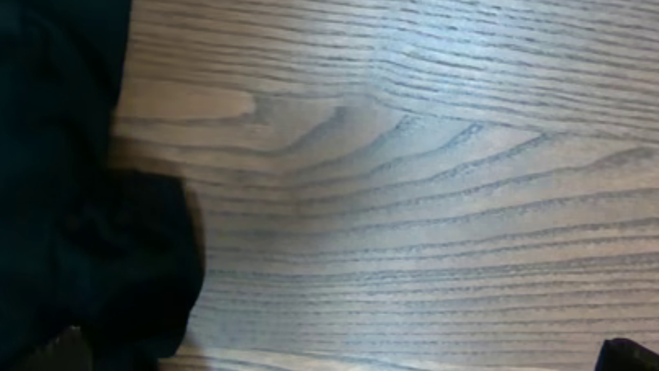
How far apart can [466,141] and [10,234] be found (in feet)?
0.637

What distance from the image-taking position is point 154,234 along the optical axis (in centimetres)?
22.2

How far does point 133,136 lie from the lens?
0.766 ft

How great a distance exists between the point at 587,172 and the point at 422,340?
0.113 meters

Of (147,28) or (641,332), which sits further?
(641,332)

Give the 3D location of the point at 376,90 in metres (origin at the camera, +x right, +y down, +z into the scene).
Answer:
(0.021, -0.042, 0.234)

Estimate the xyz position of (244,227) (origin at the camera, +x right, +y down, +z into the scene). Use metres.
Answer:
(-0.039, 0.019, 0.245)

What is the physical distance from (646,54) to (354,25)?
0.135 metres

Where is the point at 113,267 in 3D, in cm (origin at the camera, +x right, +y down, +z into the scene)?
(-8.6, 3.3, 21.6)

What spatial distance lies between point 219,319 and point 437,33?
0.543 feet

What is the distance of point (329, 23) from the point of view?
8.92 inches

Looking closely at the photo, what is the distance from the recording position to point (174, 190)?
23.7 centimetres

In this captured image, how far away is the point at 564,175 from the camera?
24.6cm

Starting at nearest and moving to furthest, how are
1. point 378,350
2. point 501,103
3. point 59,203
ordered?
1. point 59,203
2. point 501,103
3. point 378,350

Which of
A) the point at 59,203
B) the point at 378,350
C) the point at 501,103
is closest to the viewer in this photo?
the point at 59,203

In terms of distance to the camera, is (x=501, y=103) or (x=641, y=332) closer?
(x=501, y=103)

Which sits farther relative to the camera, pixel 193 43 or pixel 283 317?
pixel 283 317

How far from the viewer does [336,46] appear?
22.9cm

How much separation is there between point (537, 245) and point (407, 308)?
2.72 inches

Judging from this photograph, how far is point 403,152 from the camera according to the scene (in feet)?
0.790

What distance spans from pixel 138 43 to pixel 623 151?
0.738 ft

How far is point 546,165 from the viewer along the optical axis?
24.5 cm

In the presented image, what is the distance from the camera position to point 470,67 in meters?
0.233
